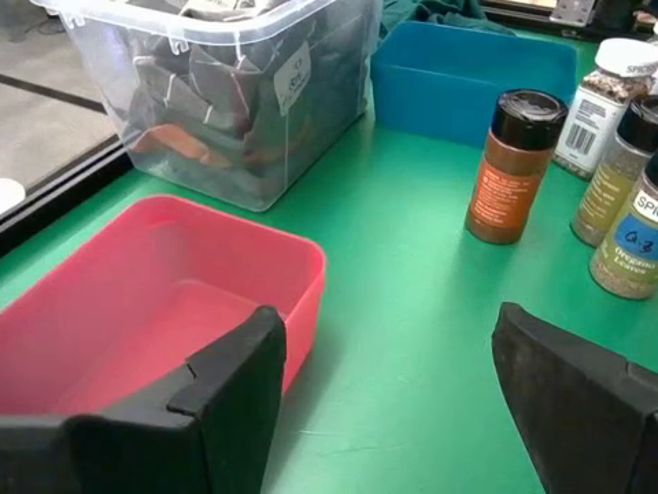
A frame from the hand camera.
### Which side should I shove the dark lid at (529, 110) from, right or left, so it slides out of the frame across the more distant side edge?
Right.

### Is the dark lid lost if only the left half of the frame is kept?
Yes.

